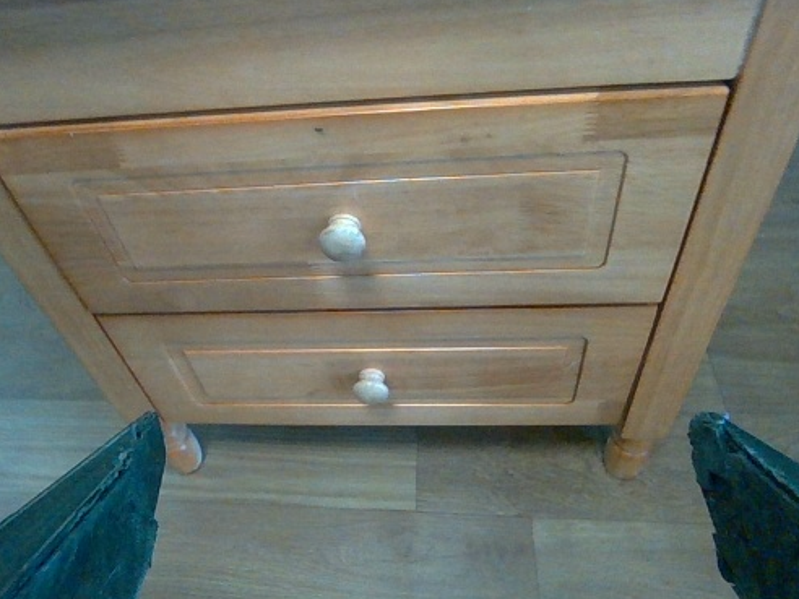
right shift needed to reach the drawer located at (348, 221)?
No
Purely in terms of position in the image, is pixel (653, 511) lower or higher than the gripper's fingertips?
Pixel (653, 511) is lower in the image.
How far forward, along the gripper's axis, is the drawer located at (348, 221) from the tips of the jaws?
Something like 24.6 centimeters.
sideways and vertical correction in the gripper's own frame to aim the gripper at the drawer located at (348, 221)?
Move 1.7 centimeters to the left and 7.7 centimeters down.
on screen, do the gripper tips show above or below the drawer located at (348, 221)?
The gripper tips appear below the drawer located at (348, 221) in the picture.
